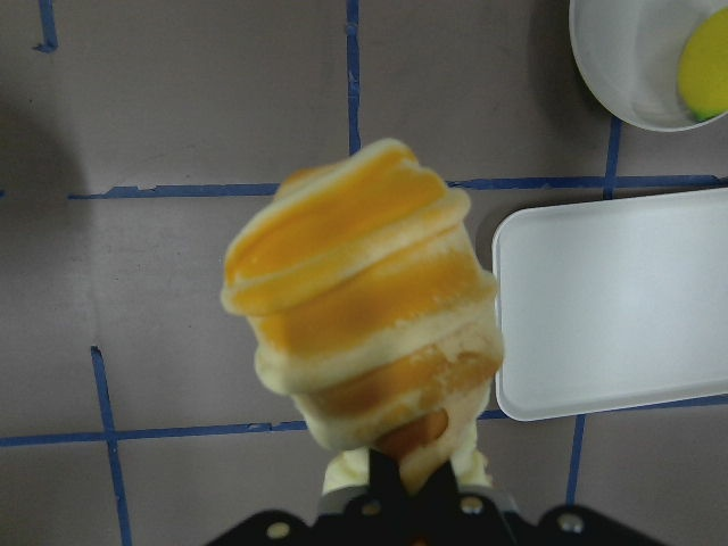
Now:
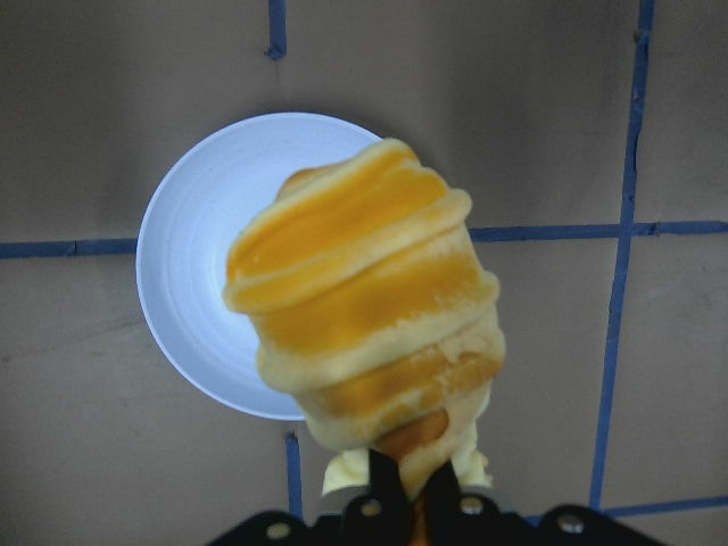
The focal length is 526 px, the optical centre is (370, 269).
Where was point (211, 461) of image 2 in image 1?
[33, 369]
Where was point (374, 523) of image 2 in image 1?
on the gripper
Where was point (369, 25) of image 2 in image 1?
[120, 24]
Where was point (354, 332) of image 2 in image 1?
moved
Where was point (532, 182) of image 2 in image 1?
[271, 148]
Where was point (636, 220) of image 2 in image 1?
hidden
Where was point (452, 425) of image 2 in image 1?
moved
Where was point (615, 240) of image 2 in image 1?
hidden
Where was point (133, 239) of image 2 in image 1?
out of view
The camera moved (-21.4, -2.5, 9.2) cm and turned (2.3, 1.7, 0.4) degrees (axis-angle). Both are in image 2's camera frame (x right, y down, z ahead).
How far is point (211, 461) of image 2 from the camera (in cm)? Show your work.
In image 1: (33, 369)
Lens distortion: small
Without the rotation = (33, 369) rotated by (-2.3, -1.7, -0.4) degrees = (8, 396)
Shift in x = 8 − 211 = -203 px
Pixels from centre = 8 − 370 = -362 px
Depth = (focal length × move right − pixels from centre × move ahead) ÷ shift = (526 × (-21.4) − (-362) × 9.2) ÷ (-203) = (-11256.4 − (-3330.4)) ÷ (-203) = -7926 ÷ (-203) = 39.0 cm
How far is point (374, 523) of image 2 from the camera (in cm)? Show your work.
In image 1: it moves with the camera, so can't triangulate
Depth by eye ≈ 10.8 cm
